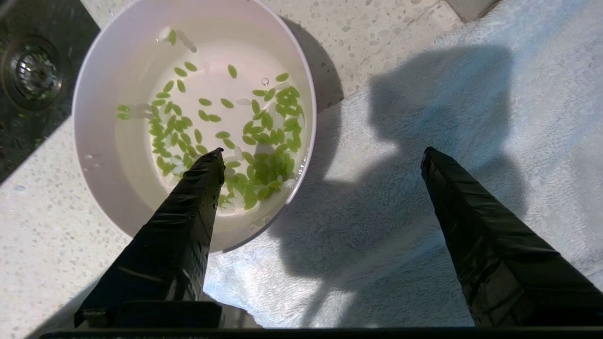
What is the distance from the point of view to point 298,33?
0.516ft

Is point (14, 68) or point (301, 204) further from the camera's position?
point (14, 68)

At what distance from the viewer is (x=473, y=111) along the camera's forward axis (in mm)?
130

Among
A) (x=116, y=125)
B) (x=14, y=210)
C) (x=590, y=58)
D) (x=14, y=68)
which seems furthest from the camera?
(x=14, y=68)

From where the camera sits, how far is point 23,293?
205mm

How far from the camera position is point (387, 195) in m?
0.143

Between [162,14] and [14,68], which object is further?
[14,68]

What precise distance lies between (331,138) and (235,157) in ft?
0.181

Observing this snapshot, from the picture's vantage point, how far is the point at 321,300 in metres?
0.154

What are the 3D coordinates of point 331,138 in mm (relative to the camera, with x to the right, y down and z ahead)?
(15, -17, 148)

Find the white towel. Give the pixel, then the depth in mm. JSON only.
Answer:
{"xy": [424, 94], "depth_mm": 133}

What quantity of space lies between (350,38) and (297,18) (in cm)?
3.0

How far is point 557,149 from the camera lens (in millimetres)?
128

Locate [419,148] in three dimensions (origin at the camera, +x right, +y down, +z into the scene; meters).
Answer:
(0.054, -0.011, 0.138)

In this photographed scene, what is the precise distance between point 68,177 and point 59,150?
0.019m

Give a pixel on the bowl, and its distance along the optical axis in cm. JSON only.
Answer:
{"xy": [118, 150], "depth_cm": 16.2}

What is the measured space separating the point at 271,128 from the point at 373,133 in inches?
2.12

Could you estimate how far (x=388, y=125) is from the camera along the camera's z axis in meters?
0.140

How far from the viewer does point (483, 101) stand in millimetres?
129
